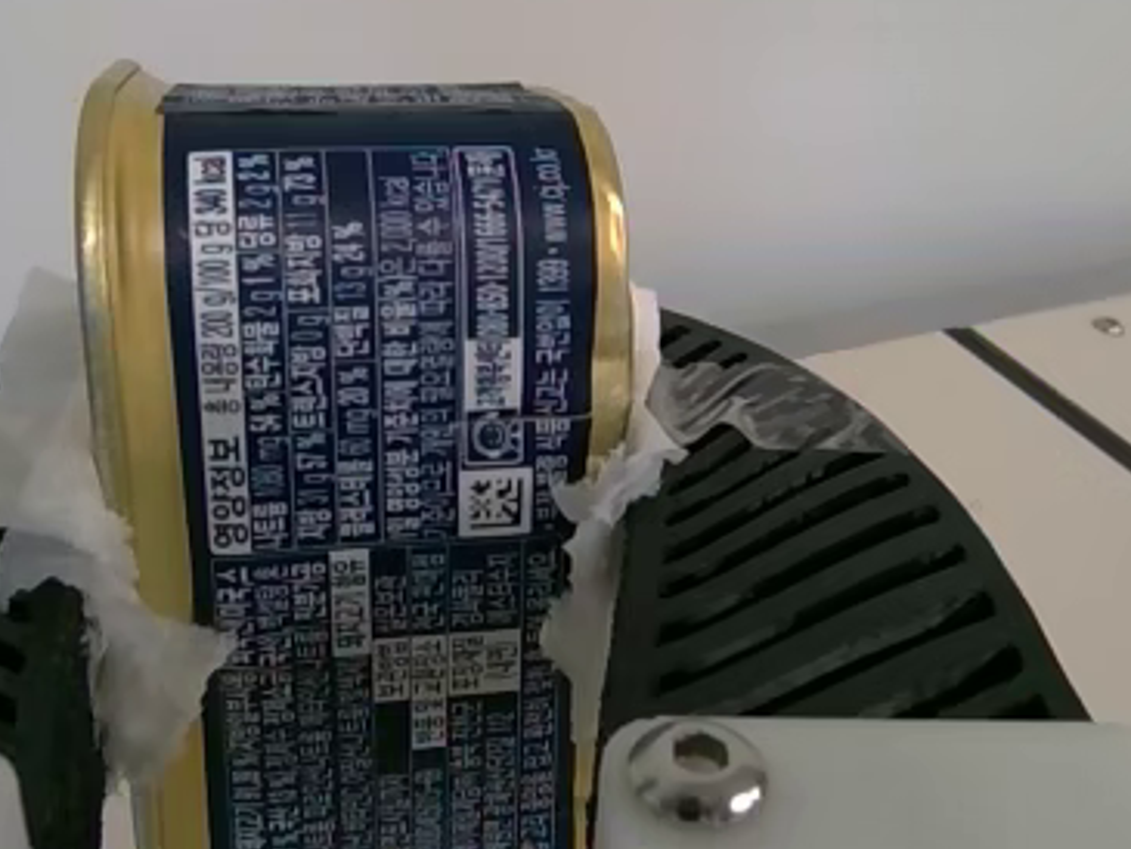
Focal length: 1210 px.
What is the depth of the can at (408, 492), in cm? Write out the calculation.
Actual size ≈ 4.0 cm
Edges: (122, 519), (585, 476)
Size in pixels = √((585 − 122)² + (519 − 476)²) = 465 px
Distance from the camera = focal length × actual size / size in pixels = 1210 × 4.0 / 465 = 10.4 cm
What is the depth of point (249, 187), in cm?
9.9
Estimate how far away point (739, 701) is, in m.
0.08
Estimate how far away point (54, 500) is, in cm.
10.0
